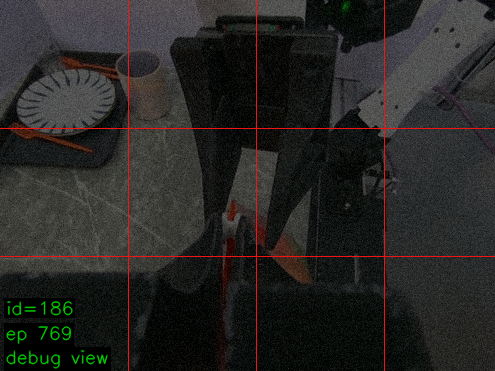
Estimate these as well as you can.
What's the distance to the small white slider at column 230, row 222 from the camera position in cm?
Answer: 13.3
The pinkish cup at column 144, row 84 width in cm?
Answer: 8.6
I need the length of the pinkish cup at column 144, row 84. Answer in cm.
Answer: 13.8
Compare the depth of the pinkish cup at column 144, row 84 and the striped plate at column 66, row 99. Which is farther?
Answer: striped plate
